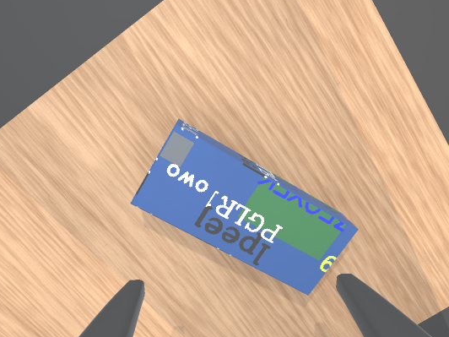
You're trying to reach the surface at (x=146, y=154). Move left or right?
left
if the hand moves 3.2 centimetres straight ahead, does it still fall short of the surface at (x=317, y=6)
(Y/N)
Y
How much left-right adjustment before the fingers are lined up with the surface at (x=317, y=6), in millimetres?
43 millimetres to the right
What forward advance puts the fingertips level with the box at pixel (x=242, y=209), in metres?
0.041 metres
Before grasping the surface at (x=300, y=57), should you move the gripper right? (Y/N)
Y
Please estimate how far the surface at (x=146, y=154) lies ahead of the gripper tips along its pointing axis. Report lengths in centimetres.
6.1 centimetres
